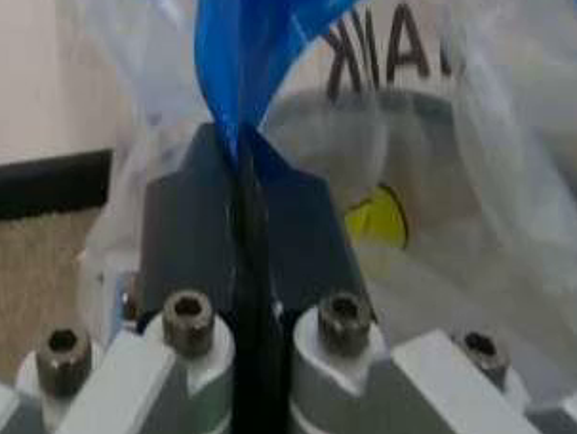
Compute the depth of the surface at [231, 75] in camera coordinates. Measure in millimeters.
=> Somewhere near 130 millimeters.
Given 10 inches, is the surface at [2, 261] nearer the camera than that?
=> no
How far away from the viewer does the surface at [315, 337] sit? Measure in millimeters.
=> It's 90 millimeters away.
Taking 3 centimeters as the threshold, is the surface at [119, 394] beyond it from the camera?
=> yes
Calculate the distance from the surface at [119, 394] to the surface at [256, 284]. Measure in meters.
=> Around 0.035 meters, point to point.
